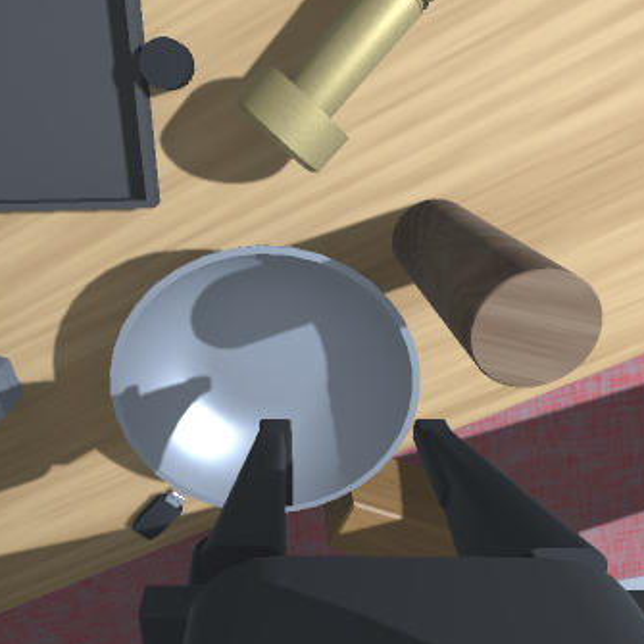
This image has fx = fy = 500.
Prompt: Tell me how far it is between the block at (391, 516) and the surface at (200, 10). [millimeters] Tell me briefly.
Response: approx 211 mm

Prompt: How far away does the cylinder at (498, 295) sit from the point where this was shot? [millimeters] Tell me briefly.
Response: Maybe 127 mm.

Prompt: is the plug at (158, 514) nearer to camera compared to the cap at (166, 64)
Return a boolean.
Response: false

Prompt: Please tell me the depth of the bowl at (264, 366) as seen from the camera. [millimeters] Tell me briefly.
Response: Roughly 223 mm from the viewpoint.

Prompt: Range to the block at (391, 516)? [millimeters] Answer in a sentence.
Response: The block at (391, 516) sits about 220 mm away.

Prompt: What's the z-distance of the surface at (141, 312) from the camera? [millimeters] Answer in a sentence.
Response: Its depth is about 176 mm.

Prompt: Tell me if the surface at (585, 427) is nearer to the camera than 400 mm. Return a boolean.
Response: true

